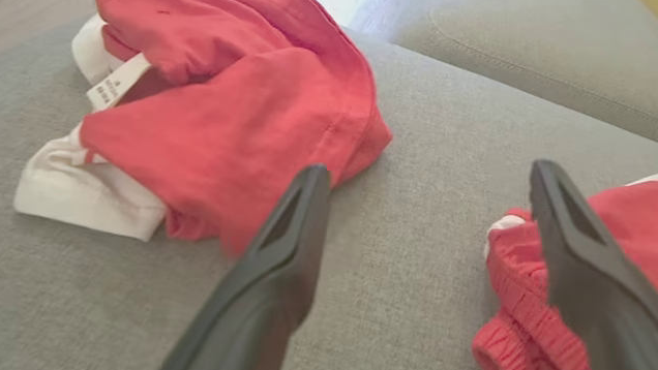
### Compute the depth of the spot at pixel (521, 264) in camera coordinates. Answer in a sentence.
The camera is separated from the spot at pixel (521, 264) by 210 millimeters.

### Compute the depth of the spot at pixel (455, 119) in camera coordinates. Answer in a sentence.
The camera is separated from the spot at pixel (455, 119) by 366 millimeters.

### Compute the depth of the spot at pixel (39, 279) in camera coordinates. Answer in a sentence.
The camera is separated from the spot at pixel (39, 279) by 220 millimeters.

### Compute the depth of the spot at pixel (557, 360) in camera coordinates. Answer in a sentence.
The camera is separated from the spot at pixel (557, 360) by 189 millimeters.

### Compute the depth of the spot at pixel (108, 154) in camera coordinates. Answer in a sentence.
The camera is separated from the spot at pixel (108, 154) by 206 millimeters.

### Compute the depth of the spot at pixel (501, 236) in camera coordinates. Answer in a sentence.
The camera is separated from the spot at pixel (501, 236) by 219 millimeters.

